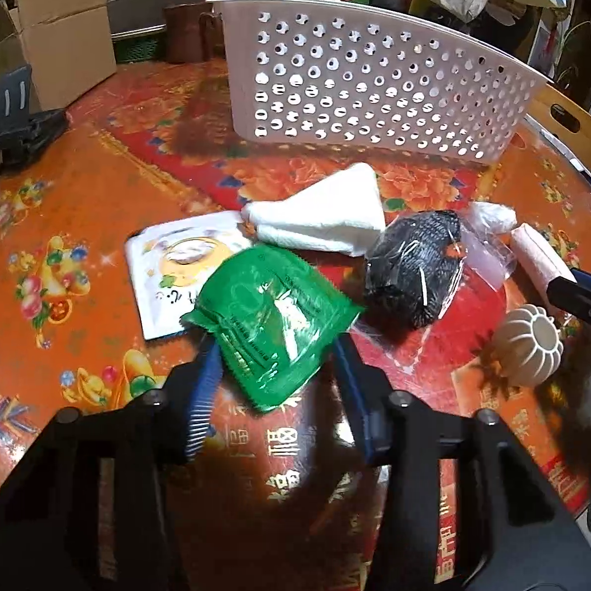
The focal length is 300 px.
Going straight from the white cloth at pixel x=339, y=216 to the white basket at pixel x=317, y=71 covers 10.5 centimetres.
From the image, the width of the green packet is estimated at 6.0 centimetres.
Between the white basket and the green packet, the one more in the foreground is the green packet.
